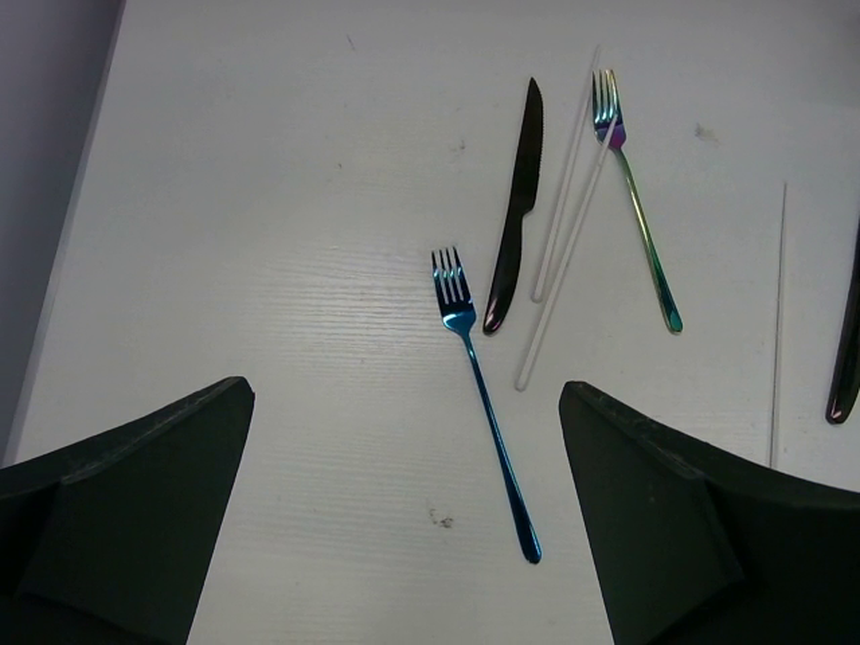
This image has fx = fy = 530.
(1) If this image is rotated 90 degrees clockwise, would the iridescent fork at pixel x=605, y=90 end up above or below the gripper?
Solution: below
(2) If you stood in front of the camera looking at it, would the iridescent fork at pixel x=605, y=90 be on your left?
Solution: yes
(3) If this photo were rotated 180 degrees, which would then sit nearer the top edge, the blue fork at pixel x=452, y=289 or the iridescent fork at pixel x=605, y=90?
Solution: the blue fork
